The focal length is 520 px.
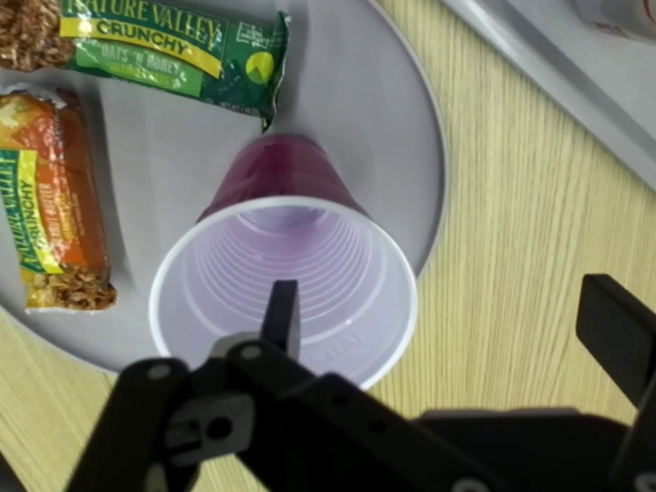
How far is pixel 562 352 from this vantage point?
13.99 inches

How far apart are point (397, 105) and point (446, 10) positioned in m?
0.049

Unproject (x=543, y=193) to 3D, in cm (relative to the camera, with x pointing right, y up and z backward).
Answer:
(12.3, 3.0, -29.6)

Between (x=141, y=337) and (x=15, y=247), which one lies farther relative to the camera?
(x=141, y=337)

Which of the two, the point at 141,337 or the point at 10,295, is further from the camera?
the point at 141,337

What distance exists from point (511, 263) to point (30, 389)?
0.321 m

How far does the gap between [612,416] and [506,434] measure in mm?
361

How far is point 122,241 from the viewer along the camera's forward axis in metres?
0.295

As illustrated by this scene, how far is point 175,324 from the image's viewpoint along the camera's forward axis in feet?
0.618

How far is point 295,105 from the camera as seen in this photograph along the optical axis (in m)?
0.264

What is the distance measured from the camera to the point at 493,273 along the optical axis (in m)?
0.322

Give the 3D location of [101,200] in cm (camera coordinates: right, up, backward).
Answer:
(-12.0, 2.4, -28.1)

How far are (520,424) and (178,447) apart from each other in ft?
0.224

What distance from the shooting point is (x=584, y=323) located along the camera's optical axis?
15.7 centimetres

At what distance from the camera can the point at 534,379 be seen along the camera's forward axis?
1.205ft

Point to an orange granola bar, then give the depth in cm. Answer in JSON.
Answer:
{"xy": [53, 195], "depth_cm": 24.8}

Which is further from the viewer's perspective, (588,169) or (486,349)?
(486,349)

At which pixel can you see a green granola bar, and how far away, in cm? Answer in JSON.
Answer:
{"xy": [159, 50], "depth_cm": 22.3}

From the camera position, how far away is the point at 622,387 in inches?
5.37

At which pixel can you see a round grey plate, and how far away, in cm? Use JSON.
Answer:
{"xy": [166, 144], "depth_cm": 27.0}
